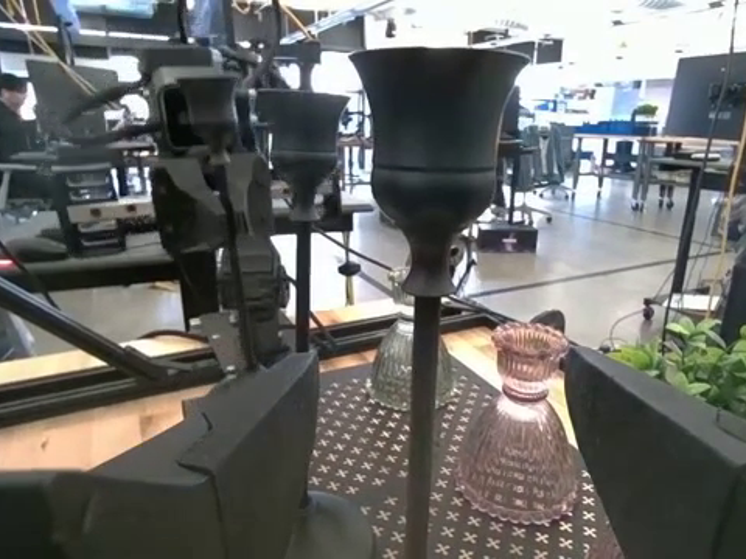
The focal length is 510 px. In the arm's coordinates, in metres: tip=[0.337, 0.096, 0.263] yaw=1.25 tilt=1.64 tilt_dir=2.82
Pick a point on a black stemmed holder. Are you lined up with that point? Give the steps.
Black stemmed holder: pixel (437, 109)
Going straight down, the gripper lands at: (445, 370)
Error right in the image ≈ -0.004 m
Error up in the image ≈ -0.010 m, ignoring height (the point only appears above the landing spot because of the viewpoint)
Image right, in the arm's axes = (cos(yaw), sin(yaw)) = (cos(1.25), sin(1.25)) = (0.315, 0.949)
Image up, in the arm's axes = (-sin(yaw), cos(yaw)) = (-0.949, 0.315)
Move = error right * image right + error up * image up = -0.004 * (0.315, 0.949) + (-0.010) * (-0.949, 0.315) = (0.008, -0.007) m
Goal = tip + move = (0.337, 0.096) + (0.008, -0.007) = (0.345, 0.089) m
Length of the move = sqrt(0.008^2 + (-0.007)^2) = 0.011 m
Lined up (within 0.02 m)? 0.011 < 0.02, so yes
